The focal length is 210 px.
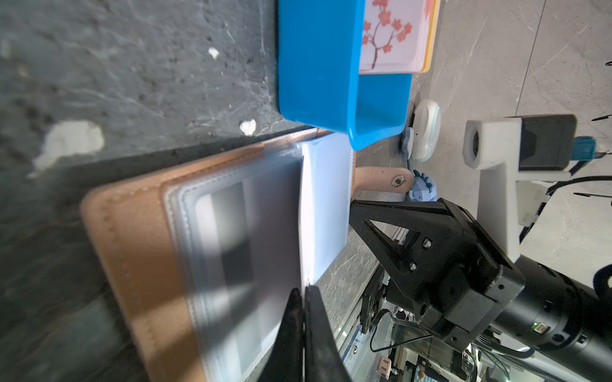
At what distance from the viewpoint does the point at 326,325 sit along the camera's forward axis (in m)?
0.075

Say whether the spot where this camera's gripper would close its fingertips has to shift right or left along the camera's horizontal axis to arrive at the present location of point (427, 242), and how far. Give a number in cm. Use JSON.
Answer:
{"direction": "right", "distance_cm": 9.0}

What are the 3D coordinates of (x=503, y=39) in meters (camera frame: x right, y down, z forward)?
(0.439, -0.295, 0.471)

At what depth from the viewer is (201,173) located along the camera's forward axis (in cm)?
6.8

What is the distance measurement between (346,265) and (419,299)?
0.247 feet

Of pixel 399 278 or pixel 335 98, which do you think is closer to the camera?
pixel 335 98

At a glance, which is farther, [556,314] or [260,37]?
[556,314]

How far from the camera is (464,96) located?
1.718 ft

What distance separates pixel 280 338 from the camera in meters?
0.070

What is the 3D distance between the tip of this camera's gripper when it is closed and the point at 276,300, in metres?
0.023

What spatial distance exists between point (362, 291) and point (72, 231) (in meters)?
0.312

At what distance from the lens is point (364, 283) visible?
0.300 metres

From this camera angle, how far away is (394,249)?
0.174 metres

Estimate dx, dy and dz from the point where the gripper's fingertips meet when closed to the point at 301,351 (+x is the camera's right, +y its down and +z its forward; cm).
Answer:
(-0.1, 0.1, -2.6)

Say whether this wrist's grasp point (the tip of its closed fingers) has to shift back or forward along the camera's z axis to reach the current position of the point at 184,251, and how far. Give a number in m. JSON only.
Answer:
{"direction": "back", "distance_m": 0.029}

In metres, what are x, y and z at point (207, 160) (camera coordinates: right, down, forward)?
(-0.032, -0.007, 0.071)

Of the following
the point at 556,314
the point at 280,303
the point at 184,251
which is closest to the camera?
the point at 184,251

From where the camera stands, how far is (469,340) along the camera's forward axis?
0.138 metres

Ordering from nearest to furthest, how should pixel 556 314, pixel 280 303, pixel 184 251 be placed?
pixel 184 251 < pixel 280 303 < pixel 556 314

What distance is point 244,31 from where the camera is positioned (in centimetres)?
7.8

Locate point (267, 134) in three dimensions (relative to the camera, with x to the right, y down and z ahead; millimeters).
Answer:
(-17, -21, 97)

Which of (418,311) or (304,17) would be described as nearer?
(304,17)

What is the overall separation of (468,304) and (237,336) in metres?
0.136

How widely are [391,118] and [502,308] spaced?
0.407ft

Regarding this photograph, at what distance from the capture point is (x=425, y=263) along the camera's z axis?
0.512 ft

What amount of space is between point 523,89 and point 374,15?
60.9 centimetres

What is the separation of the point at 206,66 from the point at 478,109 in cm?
64.5
